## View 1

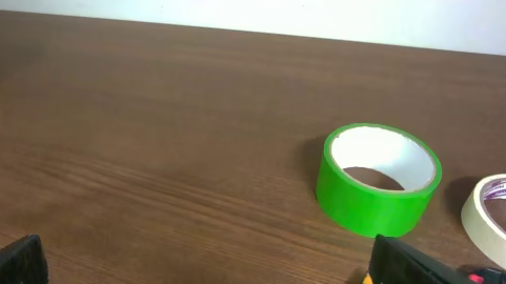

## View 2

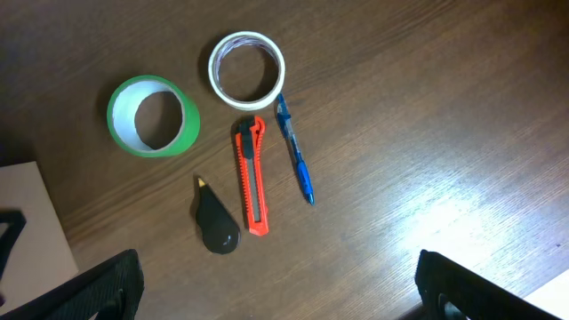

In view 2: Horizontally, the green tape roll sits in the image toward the left.
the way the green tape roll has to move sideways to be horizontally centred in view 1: left.
